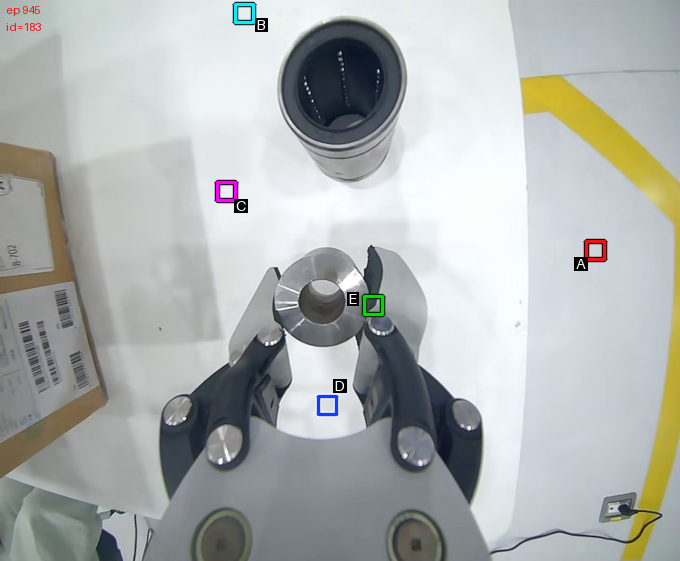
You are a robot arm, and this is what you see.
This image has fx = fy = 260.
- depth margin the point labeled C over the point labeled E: 3.6 in
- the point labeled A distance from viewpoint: 25.8 in
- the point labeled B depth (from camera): 6.3 in
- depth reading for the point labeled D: 7.7 in
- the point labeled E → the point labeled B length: 8.4 in
